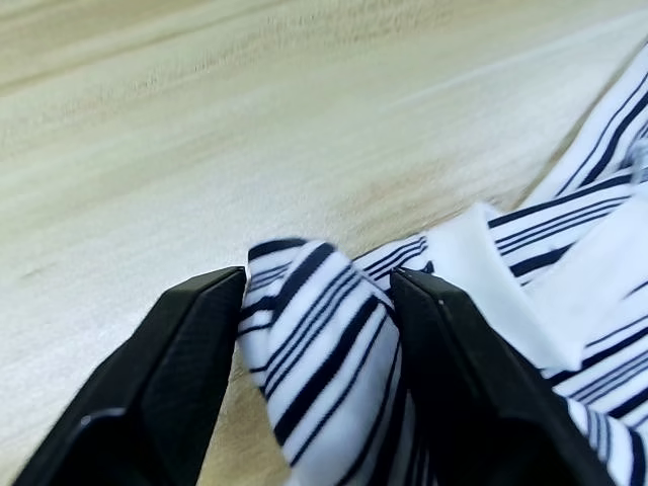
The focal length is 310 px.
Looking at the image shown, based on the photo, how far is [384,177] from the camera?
0.116 metres

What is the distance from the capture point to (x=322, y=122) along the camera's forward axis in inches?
4.73

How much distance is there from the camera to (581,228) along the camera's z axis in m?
0.109

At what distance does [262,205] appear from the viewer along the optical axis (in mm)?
110

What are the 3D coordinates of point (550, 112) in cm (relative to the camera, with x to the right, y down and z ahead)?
(9.1, -6.0, 12.5)

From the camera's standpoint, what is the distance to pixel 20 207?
10.5 cm

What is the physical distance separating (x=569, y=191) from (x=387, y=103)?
77 millimetres

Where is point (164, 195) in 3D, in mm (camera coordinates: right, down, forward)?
(-58, -23, 110)

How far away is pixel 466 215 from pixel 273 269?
0.072 metres

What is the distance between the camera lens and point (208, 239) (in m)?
0.106

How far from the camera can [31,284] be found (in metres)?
0.101

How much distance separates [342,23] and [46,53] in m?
0.119

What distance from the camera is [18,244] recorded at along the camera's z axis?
0.337 feet

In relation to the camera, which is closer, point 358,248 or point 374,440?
point 374,440

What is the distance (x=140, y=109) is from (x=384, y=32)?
0.341 feet

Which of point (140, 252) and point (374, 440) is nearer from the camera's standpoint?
point (374, 440)

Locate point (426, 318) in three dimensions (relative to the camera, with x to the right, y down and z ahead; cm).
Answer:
(2.2, 1.3, 6.9)

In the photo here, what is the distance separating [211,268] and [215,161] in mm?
41

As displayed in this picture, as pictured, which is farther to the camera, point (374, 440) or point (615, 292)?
point (615, 292)

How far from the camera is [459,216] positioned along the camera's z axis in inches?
4.43

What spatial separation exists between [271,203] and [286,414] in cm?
6.9
